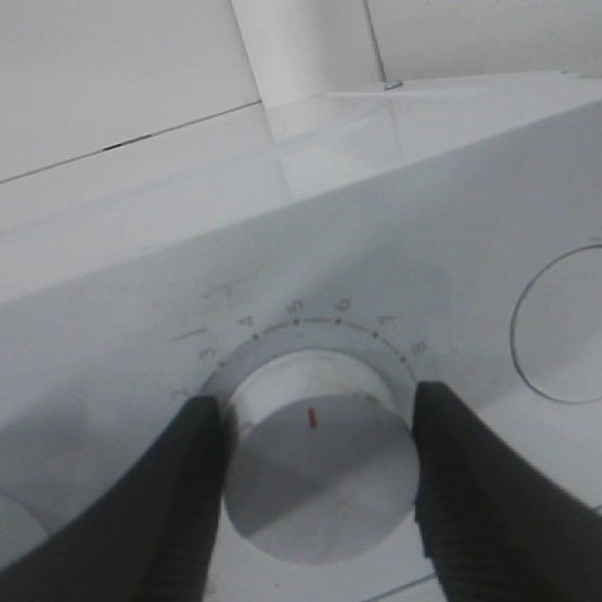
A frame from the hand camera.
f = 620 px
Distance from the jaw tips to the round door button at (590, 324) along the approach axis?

20 mm

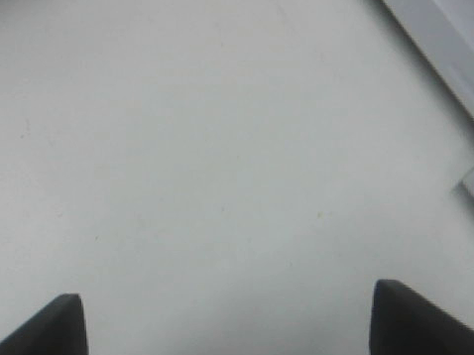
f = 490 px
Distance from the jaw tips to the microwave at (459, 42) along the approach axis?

144 mm

